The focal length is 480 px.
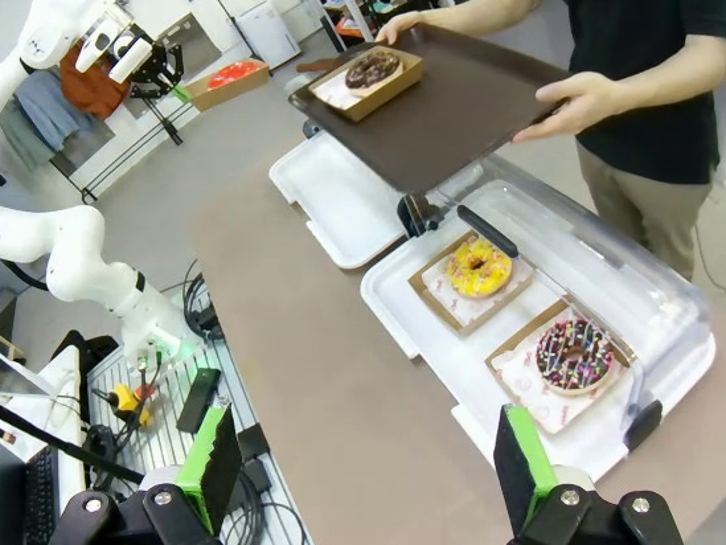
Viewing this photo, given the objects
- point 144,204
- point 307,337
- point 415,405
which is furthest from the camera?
point 144,204

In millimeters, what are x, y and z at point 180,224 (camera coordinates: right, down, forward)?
(-1166, -313, 2916)

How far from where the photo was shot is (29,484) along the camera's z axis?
892mm

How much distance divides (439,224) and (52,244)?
2.580 ft

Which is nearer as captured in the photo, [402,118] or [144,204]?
[402,118]

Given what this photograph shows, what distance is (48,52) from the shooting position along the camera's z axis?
23.75 inches

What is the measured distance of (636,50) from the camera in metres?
0.56

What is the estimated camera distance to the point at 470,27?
745 millimetres

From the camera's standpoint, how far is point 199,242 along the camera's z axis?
42.29 inches

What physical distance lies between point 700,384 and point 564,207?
32.6 cm

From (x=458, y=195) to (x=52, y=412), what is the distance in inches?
43.93

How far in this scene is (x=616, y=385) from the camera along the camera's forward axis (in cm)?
49.2

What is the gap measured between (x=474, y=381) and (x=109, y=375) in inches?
39.42

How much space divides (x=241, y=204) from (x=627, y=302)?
2.803ft

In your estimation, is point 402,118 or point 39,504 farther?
point 39,504

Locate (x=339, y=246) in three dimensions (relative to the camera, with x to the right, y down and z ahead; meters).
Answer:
(-0.041, -0.045, 0.838)

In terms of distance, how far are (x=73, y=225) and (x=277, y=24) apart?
3496 millimetres

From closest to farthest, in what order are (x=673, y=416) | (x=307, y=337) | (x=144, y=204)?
1. (x=673, y=416)
2. (x=307, y=337)
3. (x=144, y=204)

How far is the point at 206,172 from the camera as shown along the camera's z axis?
3203 mm

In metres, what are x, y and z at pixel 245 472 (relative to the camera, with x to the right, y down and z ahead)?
(-0.214, 0.366, 0.807)

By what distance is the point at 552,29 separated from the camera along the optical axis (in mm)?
2777

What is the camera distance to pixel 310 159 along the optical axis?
3.467 ft

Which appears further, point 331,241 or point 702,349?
point 331,241
